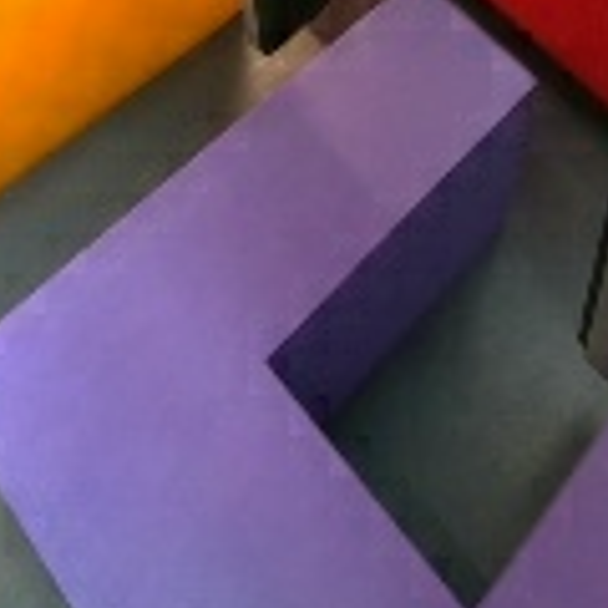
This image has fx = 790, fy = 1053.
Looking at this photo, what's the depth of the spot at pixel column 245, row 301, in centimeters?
Looks like 12.0 cm.

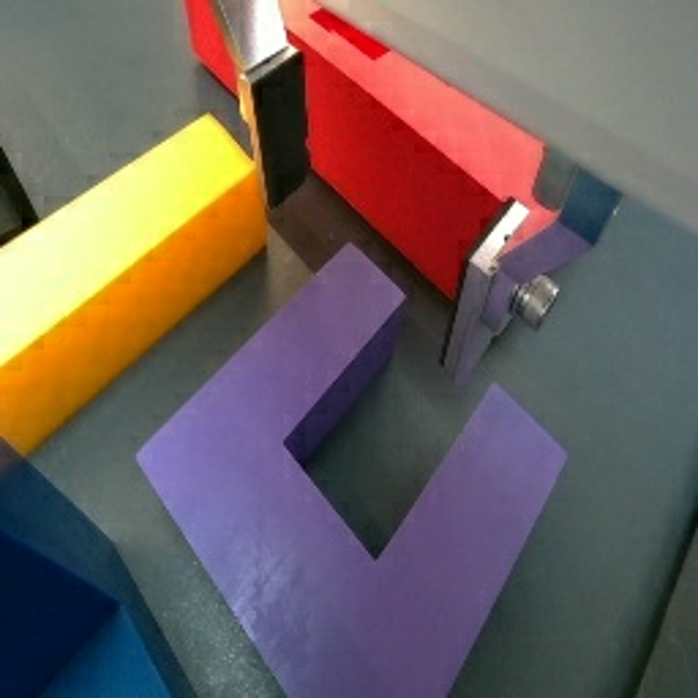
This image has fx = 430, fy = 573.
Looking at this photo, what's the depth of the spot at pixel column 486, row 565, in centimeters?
Looks like 12.3 cm.

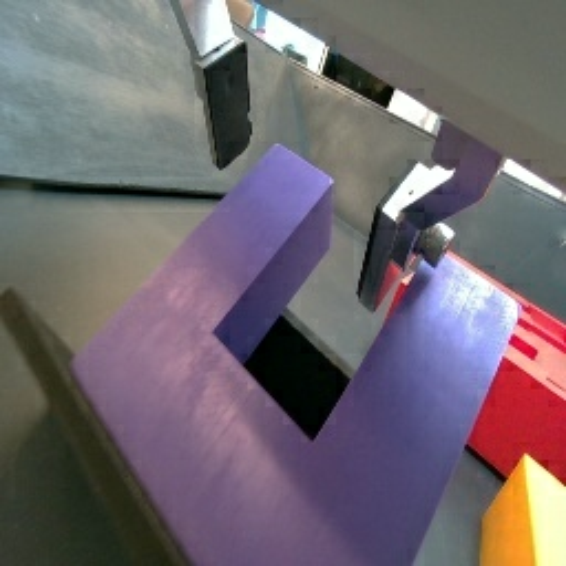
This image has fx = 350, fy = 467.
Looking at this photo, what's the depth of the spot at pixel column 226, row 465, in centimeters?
Looks like 11.7 cm.

